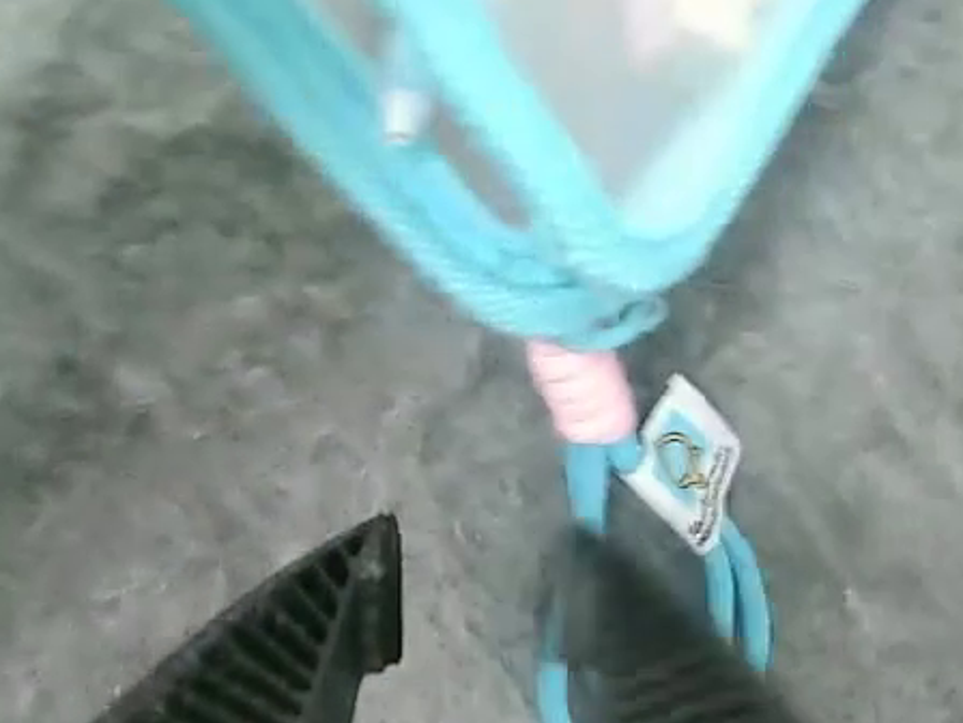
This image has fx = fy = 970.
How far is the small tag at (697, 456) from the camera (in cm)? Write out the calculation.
Physical size: about 2.5 cm
Endpoints: (650, 506), (727, 425)
Size in pixels = sqrt((727 - 650)^2 + (506 - 425)^2) = 112 px
Depth = focal length * physical size / size in pixels = 970 * 2.5 / 112 = 21.7 cm
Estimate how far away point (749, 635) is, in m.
0.213
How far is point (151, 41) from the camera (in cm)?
19.8
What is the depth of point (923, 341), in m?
0.226
